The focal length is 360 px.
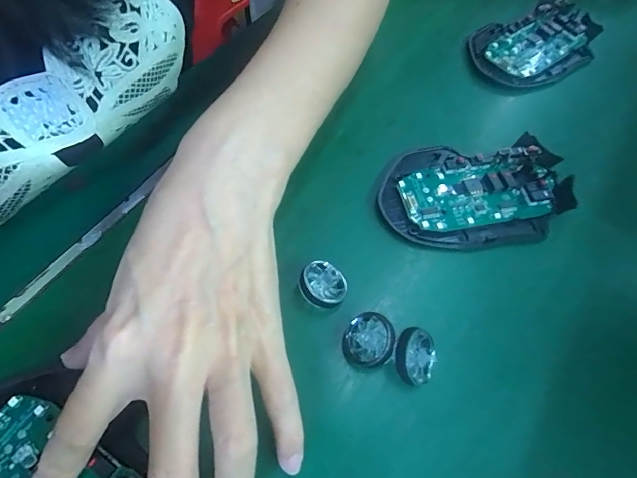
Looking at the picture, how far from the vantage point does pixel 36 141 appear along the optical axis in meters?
0.174

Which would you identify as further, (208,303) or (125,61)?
(125,61)

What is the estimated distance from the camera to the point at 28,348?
179 mm

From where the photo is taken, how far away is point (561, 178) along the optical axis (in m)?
0.223

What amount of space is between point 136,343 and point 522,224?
8.31 inches

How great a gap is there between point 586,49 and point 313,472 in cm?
60.1

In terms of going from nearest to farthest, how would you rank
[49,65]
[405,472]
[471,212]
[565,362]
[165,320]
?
[165,320] → [49,65] → [471,212] → [565,362] → [405,472]

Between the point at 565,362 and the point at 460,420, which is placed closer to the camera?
the point at 565,362

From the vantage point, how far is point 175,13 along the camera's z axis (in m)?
0.189

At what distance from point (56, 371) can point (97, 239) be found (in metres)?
0.076

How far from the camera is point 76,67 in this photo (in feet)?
0.536

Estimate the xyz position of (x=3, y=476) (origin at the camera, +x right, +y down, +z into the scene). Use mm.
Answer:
(-133, 100, 150)

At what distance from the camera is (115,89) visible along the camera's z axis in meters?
0.180

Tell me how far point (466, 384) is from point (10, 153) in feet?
1.821

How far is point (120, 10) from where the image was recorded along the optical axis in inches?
6.27

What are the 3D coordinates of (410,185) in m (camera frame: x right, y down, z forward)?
(0.057, -0.033, 0.221)

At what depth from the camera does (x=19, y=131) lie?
16.9 centimetres

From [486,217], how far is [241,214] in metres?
0.147

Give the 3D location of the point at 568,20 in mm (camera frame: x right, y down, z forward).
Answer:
(204, -179, 290)

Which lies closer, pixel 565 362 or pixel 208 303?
pixel 208 303

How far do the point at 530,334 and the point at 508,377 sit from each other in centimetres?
6.7

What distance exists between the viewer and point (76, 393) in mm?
129

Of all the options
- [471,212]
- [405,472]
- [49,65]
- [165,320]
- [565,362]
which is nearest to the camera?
[165,320]
